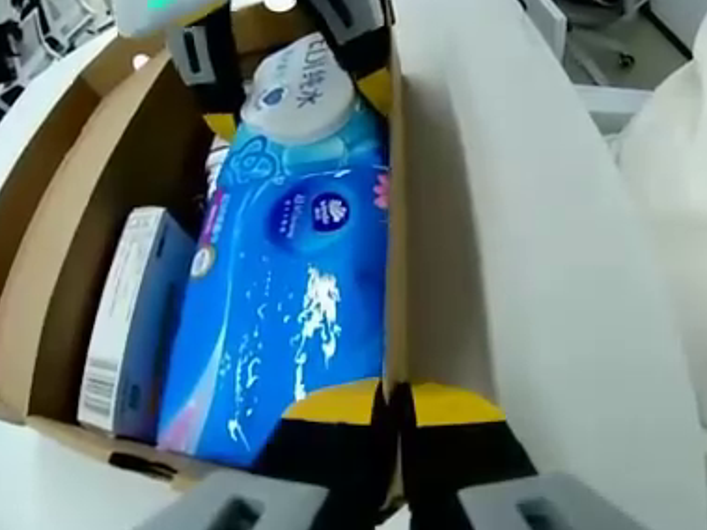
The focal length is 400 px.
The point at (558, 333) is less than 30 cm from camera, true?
yes
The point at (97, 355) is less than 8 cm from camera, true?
no
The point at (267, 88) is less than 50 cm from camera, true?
yes
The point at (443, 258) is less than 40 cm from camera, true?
yes
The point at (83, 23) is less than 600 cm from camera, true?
yes
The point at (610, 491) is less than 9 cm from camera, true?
no
